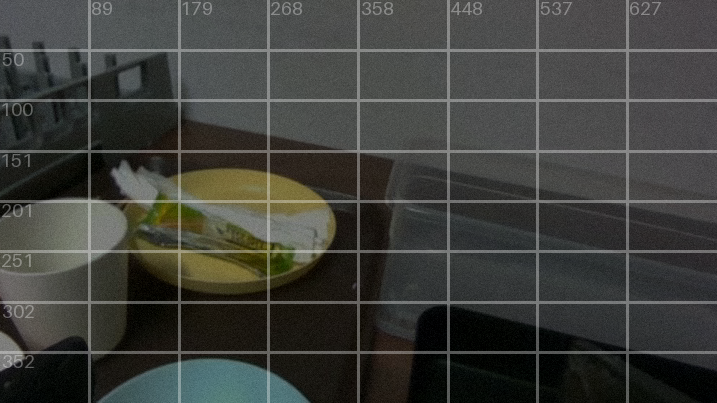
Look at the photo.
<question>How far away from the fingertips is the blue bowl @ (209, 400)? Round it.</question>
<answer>It's 18 cm.</answer>
